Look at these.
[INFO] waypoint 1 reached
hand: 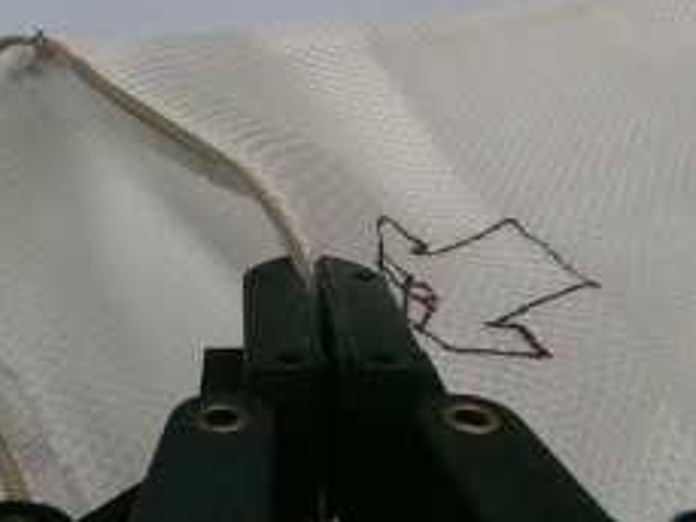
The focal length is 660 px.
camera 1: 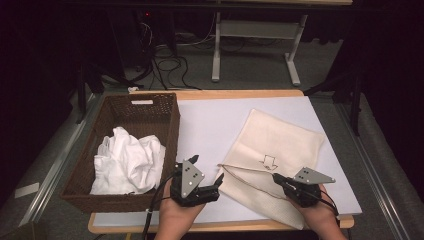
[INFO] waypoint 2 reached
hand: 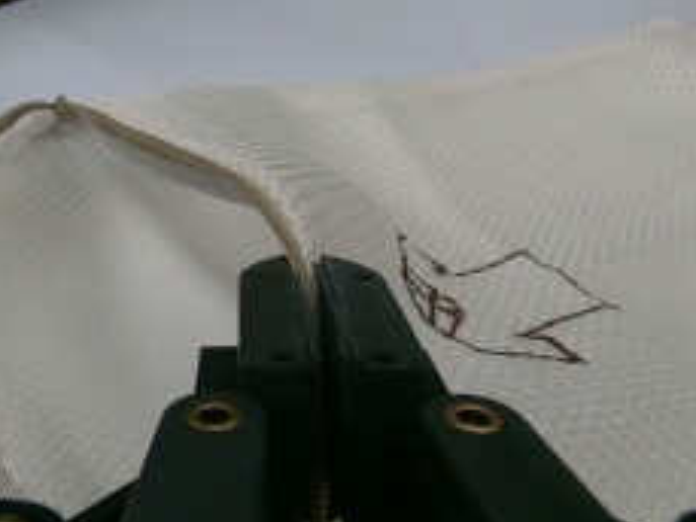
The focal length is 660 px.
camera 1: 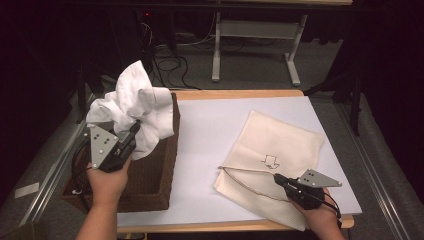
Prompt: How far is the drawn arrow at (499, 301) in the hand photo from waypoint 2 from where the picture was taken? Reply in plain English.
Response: Estimated at 0.215 m.

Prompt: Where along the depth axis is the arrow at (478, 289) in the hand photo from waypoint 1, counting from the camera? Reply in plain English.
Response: Depth: 0.194 m.

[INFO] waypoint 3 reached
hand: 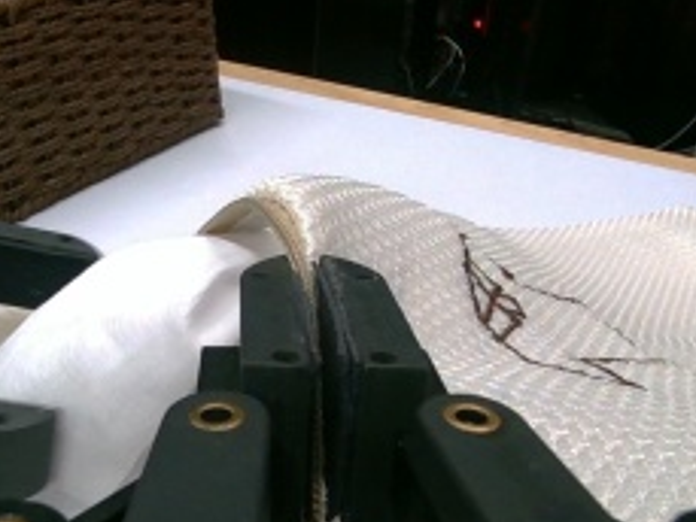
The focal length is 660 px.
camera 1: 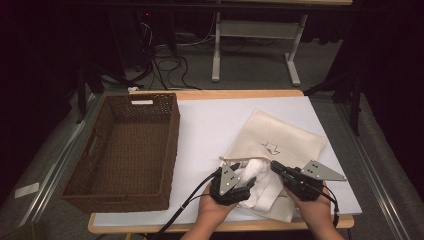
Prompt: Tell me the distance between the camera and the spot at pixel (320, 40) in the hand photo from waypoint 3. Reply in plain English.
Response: Its depth is about 1.544 m.

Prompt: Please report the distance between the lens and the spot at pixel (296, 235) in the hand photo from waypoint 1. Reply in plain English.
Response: Close to 0.132 m.

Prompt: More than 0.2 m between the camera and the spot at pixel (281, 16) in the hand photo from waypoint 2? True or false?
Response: true

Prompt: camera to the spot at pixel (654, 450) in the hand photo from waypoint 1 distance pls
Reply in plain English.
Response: About 0.167 m from the camera.

